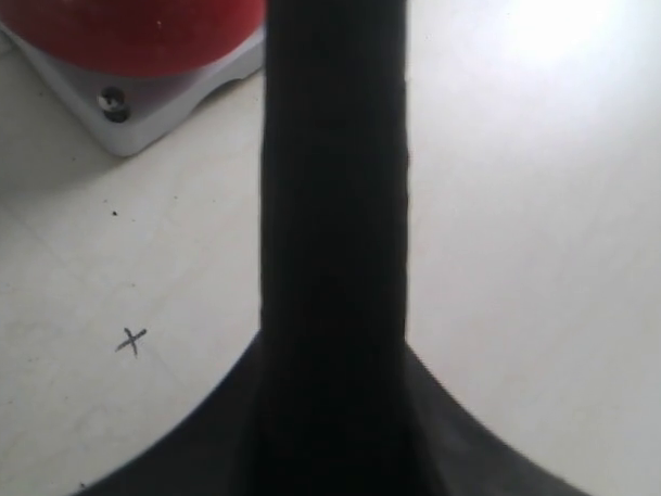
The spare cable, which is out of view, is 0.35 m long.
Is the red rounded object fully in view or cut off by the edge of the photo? cut off by the edge
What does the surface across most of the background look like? pale, flat, with small dark marks
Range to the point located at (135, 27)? 14.8 cm
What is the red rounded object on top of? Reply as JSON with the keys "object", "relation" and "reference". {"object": "red rounded object", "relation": "on", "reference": "white base"}
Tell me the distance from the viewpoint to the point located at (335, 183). 7.4 cm
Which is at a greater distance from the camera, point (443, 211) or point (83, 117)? point (443, 211)
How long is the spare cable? 0.35 m
